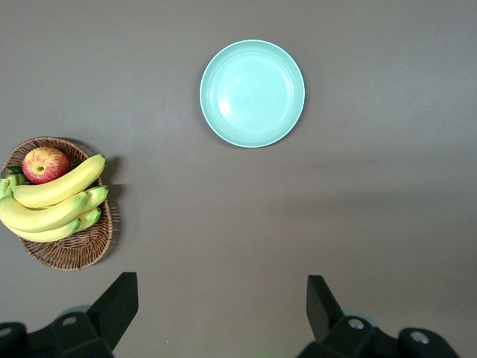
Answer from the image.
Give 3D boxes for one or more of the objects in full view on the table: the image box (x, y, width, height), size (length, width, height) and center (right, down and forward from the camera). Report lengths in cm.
- turquoise plate: [200, 40, 105, 108]; [19.5, 19.5, 2.0]; [2.6, -16.2, 56.2] cm

